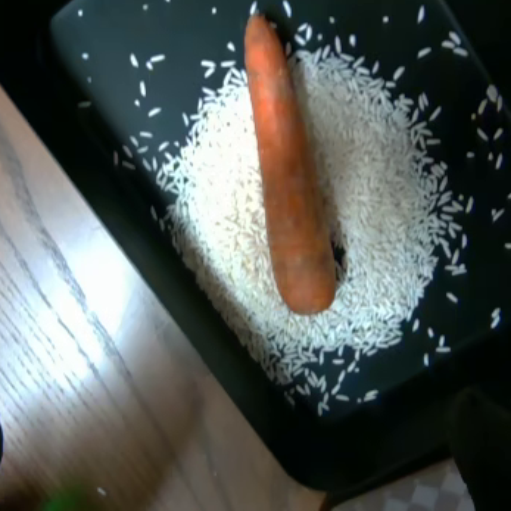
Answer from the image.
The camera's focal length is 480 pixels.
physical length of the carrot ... 13 centimetres
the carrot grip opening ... 2 centimetres
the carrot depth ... 21 centimetres
